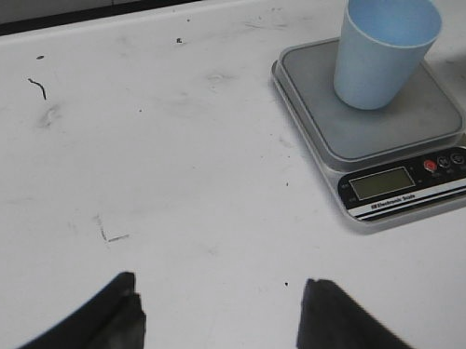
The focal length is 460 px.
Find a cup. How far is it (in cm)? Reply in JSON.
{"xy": [389, 34], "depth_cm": 40.5}
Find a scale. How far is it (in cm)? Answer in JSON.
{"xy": [399, 163], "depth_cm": 40.8}
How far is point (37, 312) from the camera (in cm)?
34.5
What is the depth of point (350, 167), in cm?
39.6
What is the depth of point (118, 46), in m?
0.500
